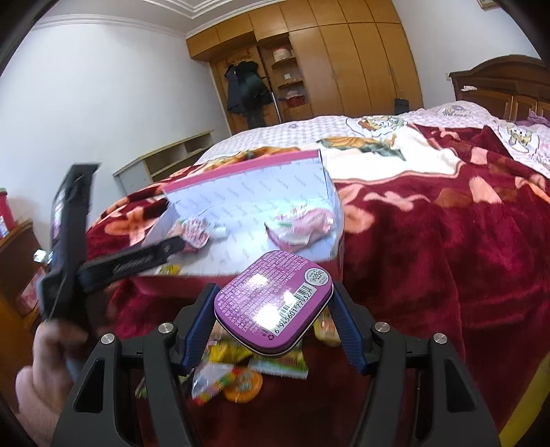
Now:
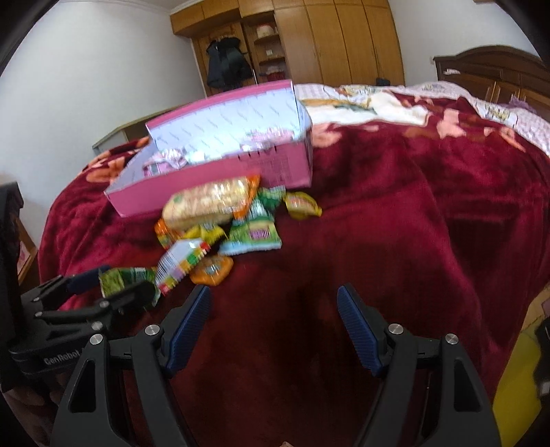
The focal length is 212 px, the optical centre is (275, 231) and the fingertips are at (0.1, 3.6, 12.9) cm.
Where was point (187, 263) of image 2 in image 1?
[220, 383]
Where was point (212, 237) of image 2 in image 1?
[242, 354]
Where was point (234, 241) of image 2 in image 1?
[263, 360]
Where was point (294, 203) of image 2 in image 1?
[322, 327]
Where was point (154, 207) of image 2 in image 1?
[178, 296]
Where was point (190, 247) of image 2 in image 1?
[223, 371]
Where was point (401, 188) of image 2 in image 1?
[432, 312]
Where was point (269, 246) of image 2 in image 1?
[296, 374]
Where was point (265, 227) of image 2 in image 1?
[293, 356]
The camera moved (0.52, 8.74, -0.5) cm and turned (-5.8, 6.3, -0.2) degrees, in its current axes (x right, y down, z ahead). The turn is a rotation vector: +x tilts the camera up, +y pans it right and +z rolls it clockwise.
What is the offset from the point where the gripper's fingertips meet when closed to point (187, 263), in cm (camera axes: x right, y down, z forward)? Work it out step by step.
Same point in image 1: (220, 383)
Lens distortion: too large to triangulate
Depth by eye ~ 14.8 cm
Right of the camera ~ -6.6 cm
Down from the camera ~ 2.4 cm
From the fingertips = (right, down, depth) - fingertips = (-6.6, 2.4, 14.8) - (0.1, 3.6, 12.9) = (-6.7, -1.2, 1.9) cm
Between the fingers? no
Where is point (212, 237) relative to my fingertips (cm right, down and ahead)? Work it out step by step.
Same point in image 1: (242, 354)
Lens distortion: too large to triangulate
Depth by eye ~ 17.3 cm
Right of the camera ~ -5.3 cm
Down from the camera ~ 0.5 cm
From the fingertips = (right, down, depth) - fingertips = (-5.3, 0.5, 17.3) - (0.1, 3.6, 12.9) = (-5.4, -3.1, 4.4) cm
Between the fingers? no
